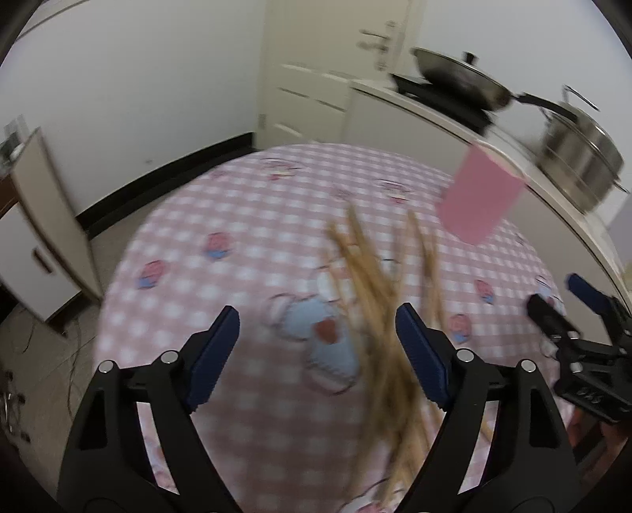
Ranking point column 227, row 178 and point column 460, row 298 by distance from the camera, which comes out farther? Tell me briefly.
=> Point column 227, row 178.
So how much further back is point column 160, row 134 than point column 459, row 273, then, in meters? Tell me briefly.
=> Looks like 0.867 m.
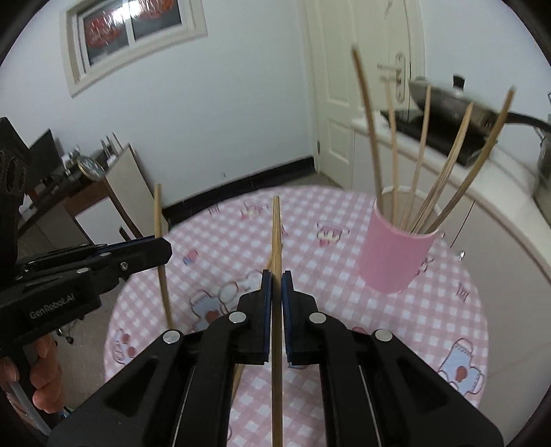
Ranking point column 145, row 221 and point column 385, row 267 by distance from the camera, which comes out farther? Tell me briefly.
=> Point column 145, row 221.
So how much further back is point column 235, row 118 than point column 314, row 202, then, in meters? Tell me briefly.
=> Looks like 0.988 m.
